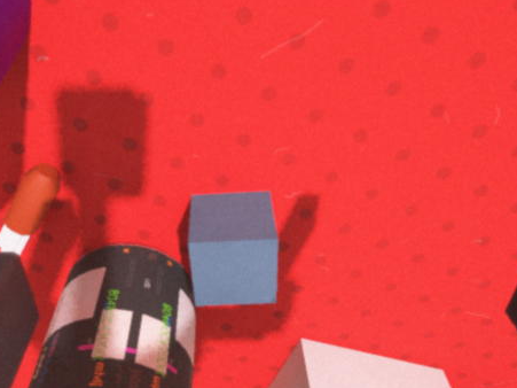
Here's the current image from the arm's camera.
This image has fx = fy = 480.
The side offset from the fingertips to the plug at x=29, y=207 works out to 8.7 cm to the left.
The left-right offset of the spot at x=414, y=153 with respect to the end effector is 7.2 cm to the right.
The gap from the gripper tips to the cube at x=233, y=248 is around 9.5 cm.
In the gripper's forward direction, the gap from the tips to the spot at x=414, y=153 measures 11.3 cm.
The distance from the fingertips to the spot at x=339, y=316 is 18.0 cm.
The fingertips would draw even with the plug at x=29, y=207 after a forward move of 10.0 cm.
